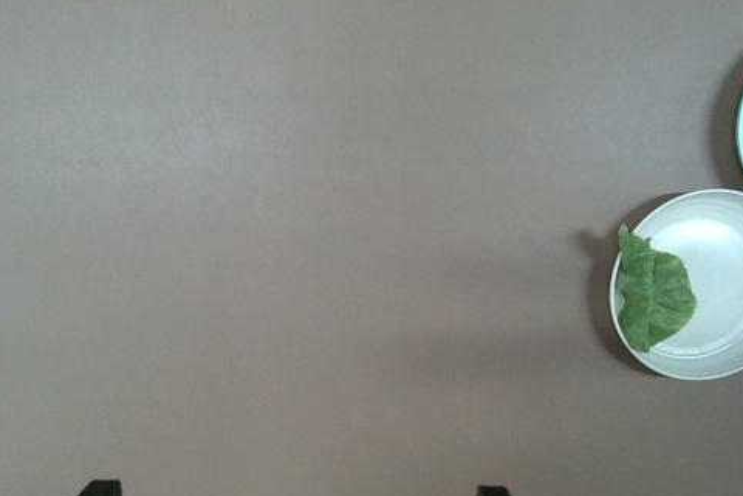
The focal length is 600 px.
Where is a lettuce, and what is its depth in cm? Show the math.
Pixel: (653, 295)
Edges: (618, 289), (691, 286)
Size in pixels = sqrt((691 - 618)**2 + (289 - 286)**2) = 73 px
Actual size ~ 7.6 cm
Distance = focal length * actual size / size in pixels = 600 * 7.6 / 73 = 62.5 cm
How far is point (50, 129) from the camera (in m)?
0.61
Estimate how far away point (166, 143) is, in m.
0.61
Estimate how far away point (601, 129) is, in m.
0.61
